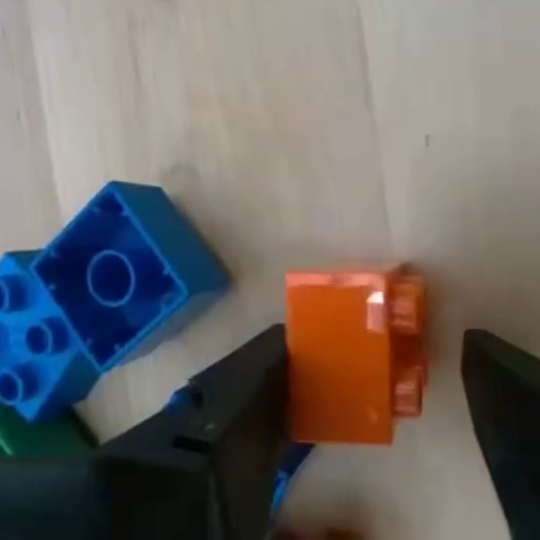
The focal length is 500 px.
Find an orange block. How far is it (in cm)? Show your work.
Location: (343, 359)
Opposite edges: (354, 268), (359, 442)
Apparent size = √((359 − 354)² + (442 − 268)²) = 174 px
Actual size ≈ 3.1 cm
Depth = focal length × actual size / apparent size = 500 × 3.1 / 174 = 8.9 cm
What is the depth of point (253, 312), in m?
0.127
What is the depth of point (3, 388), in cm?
12.7
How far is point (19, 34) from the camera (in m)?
0.141
